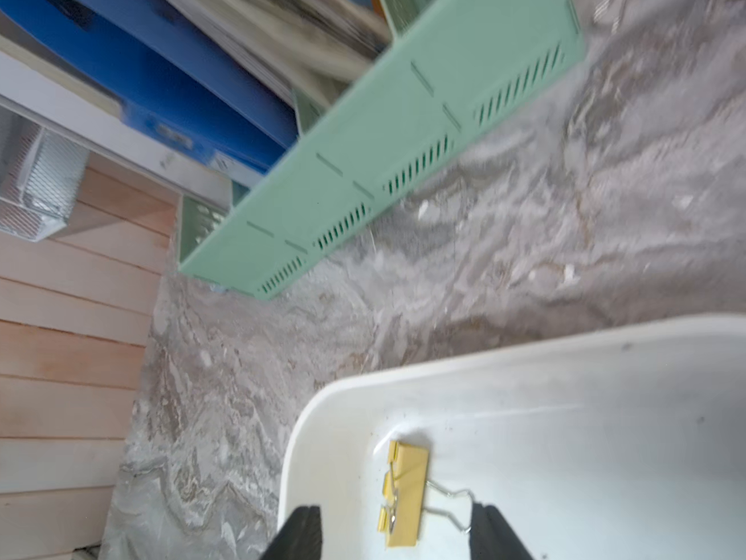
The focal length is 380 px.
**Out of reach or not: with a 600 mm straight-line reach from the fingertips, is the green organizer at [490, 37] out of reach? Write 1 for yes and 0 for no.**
0

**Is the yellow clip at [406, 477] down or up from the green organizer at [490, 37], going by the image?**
Down

